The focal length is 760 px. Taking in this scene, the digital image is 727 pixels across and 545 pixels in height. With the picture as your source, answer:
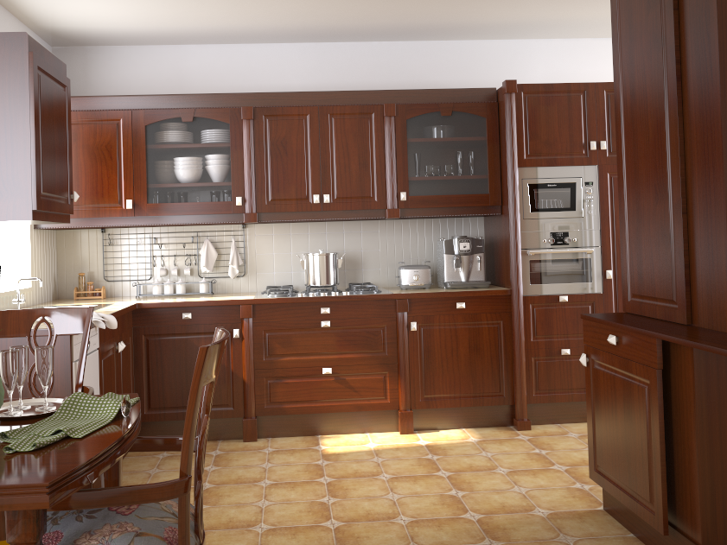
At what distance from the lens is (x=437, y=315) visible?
14.8 feet

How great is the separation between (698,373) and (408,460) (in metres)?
1.82

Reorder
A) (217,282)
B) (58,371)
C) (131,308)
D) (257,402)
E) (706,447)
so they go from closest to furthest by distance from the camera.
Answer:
(706,447) < (58,371) < (131,308) < (257,402) < (217,282)

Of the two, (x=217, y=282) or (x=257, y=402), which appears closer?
(x=257, y=402)

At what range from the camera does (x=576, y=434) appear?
4406 mm

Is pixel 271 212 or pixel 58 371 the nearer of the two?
pixel 58 371

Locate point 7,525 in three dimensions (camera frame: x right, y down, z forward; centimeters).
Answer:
(-59, 42, 128)

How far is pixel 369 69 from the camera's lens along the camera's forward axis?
4997 millimetres

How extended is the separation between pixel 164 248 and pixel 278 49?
1501mm

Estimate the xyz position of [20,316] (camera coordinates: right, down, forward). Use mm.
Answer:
(-1133, 145, 2495)

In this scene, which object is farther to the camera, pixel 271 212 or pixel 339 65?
pixel 339 65

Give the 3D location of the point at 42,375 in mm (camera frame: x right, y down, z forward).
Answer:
(-750, 240, 1778)

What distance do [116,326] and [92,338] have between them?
12cm

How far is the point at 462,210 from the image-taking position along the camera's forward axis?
183 inches

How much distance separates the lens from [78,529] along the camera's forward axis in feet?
4.95

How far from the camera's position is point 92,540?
1488mm

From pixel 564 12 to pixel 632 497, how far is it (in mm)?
2894

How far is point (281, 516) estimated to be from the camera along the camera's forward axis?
126 inches

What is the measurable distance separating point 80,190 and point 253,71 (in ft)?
4.48

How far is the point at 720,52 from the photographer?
2432 mm

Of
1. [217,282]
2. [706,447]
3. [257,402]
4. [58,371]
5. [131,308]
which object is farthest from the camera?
[217,282]

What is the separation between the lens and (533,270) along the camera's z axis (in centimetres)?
457

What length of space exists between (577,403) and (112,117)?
323 cm
